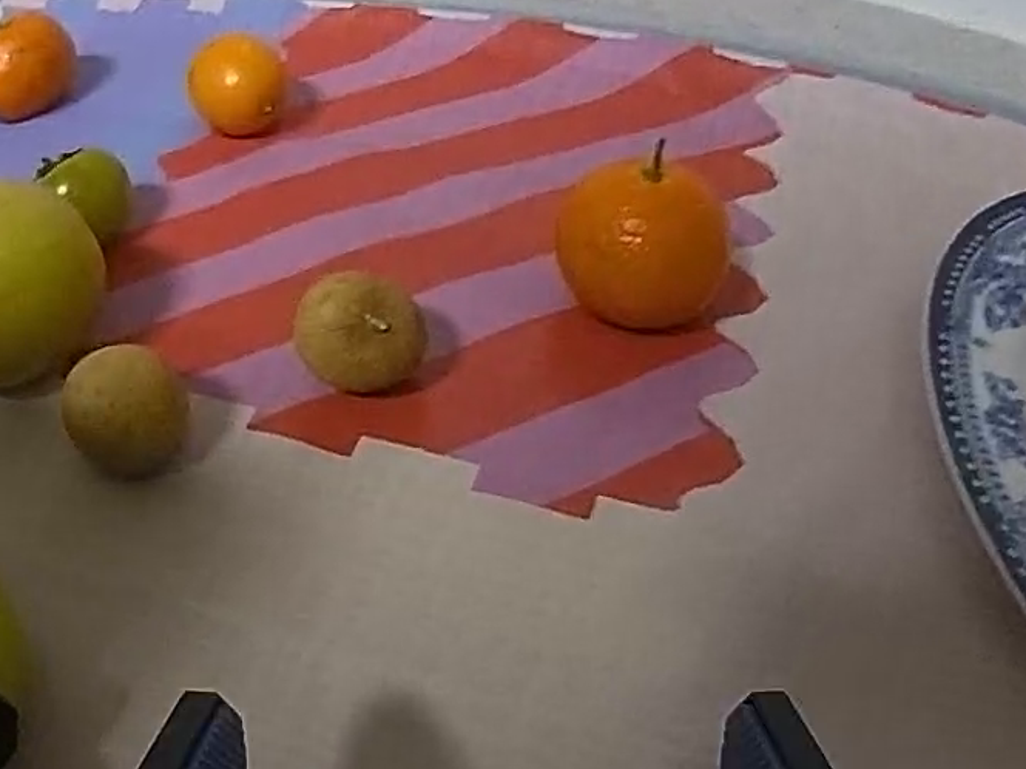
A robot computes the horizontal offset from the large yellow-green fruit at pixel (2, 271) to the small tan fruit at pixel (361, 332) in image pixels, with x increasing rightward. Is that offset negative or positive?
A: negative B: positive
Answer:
B
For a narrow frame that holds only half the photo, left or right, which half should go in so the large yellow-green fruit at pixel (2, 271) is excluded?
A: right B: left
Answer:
A
